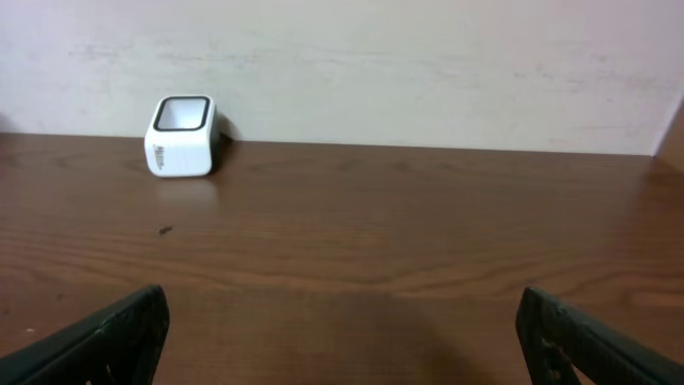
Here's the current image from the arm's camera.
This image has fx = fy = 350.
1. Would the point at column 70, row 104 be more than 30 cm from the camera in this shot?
yes
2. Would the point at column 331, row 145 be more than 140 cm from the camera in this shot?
no
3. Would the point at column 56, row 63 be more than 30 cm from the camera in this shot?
yes
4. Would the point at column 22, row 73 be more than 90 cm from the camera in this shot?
no
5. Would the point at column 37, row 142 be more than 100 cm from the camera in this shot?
no
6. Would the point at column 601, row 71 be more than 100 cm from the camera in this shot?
no
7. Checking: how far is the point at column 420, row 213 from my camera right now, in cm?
43.4
